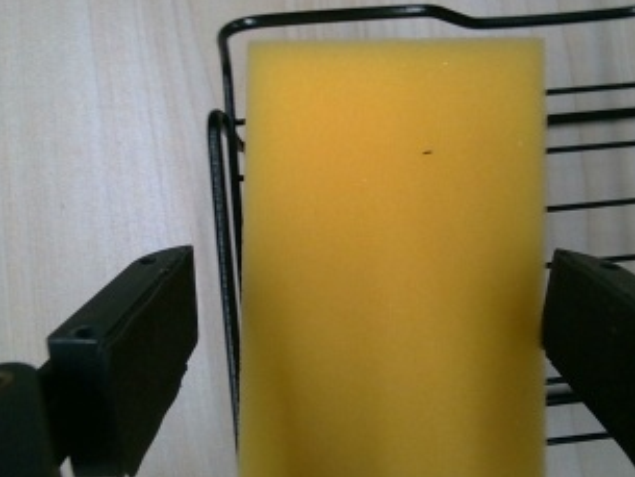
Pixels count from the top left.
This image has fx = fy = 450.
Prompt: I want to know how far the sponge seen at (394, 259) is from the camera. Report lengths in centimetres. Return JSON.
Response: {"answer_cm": 10.3}

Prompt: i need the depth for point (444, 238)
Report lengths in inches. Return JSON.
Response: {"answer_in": 4.0}

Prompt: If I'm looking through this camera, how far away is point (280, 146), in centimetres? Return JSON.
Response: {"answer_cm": 10.4}

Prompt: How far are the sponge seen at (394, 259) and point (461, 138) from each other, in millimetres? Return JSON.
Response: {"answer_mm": 32}

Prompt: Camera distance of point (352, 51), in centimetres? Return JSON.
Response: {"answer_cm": 10.5}

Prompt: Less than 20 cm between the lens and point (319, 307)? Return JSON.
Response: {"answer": true}

